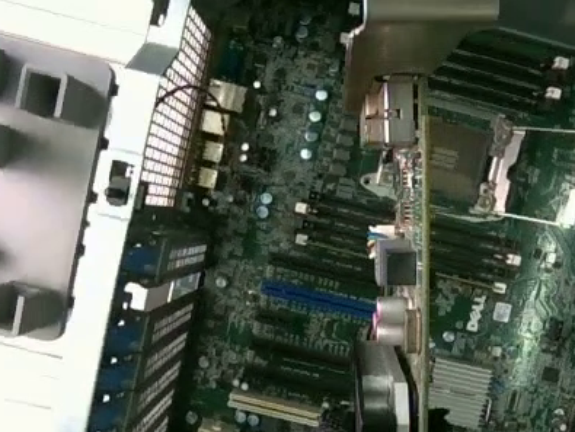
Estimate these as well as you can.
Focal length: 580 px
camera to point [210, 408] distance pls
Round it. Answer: Around 16 inches.
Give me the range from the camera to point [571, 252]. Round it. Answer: Around 15 inches.
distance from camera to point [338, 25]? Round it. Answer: Around 16 inches.
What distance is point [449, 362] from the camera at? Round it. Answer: Around 15 inches.
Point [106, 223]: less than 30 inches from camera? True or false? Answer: True.
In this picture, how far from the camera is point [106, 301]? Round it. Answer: Around 10 inches.
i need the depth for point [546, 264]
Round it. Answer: Around 15 inches.
